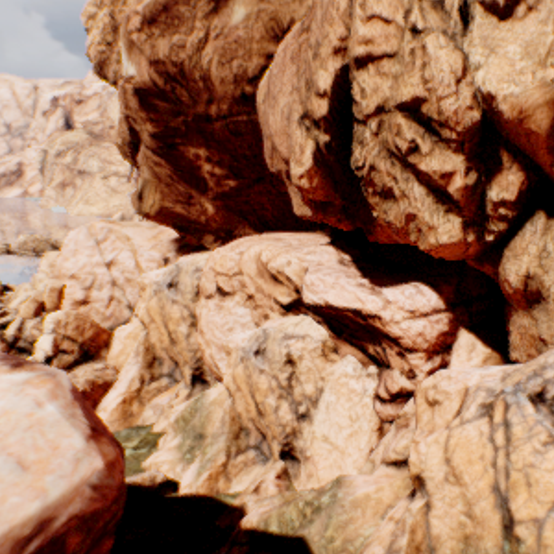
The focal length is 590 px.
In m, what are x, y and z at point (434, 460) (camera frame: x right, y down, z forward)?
(4.01, 4.64, 14.24)

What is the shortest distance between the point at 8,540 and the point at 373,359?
1639 centimetres

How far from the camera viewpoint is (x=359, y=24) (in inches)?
646

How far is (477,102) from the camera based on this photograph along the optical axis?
14582 mm

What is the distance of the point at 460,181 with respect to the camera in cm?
1525

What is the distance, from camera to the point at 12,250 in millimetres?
84416

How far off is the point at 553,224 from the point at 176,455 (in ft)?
68.0

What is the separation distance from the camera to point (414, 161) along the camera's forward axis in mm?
15789

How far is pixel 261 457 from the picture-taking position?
87.4 feet

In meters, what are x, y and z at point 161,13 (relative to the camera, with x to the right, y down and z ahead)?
(-4.88, -11.56, 27.84)

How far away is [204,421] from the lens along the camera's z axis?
94.1ft

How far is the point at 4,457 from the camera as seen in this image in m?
9.55

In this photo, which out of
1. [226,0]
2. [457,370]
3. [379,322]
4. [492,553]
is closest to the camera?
[492,553]

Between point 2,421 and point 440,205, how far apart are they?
11.8 meters

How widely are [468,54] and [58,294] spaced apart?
34862 millimetres

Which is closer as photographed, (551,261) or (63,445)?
(63,445)

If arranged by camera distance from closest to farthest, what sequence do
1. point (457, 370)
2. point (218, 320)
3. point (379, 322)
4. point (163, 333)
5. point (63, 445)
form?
point (63, 445) → point (457, 370) → point (379, 322) → point (218, 320) → point (163, 333)

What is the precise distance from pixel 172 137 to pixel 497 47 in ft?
65.2

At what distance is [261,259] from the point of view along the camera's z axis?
27313 millimetres

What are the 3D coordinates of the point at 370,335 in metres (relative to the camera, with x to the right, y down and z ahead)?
(3.69, 2.28, 22.52)

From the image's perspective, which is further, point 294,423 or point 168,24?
point 168,24

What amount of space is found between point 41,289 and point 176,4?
2427 centimetres

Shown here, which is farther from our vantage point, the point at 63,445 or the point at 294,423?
the point at 294,423
